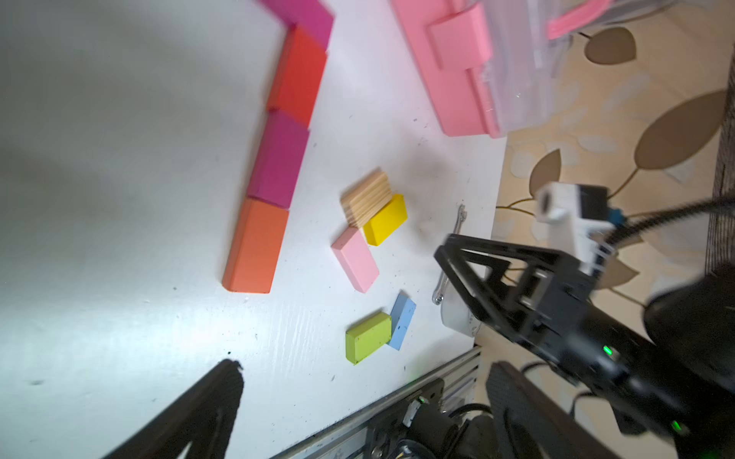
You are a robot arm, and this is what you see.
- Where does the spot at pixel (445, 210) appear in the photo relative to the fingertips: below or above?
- above
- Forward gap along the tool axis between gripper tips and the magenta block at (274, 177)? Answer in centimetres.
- 11.5 cm
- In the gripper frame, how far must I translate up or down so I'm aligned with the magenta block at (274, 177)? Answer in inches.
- up: 1.4 in
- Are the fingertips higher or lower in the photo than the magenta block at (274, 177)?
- lower
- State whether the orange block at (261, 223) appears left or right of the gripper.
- left
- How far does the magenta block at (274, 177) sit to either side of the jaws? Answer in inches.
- left: 2.6 in
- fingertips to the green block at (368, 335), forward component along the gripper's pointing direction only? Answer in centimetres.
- 13.4 cm
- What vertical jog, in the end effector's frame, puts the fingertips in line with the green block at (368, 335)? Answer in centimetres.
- down: 13.2 cm
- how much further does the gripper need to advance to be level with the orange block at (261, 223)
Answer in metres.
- 0.098 m
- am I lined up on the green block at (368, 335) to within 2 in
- no
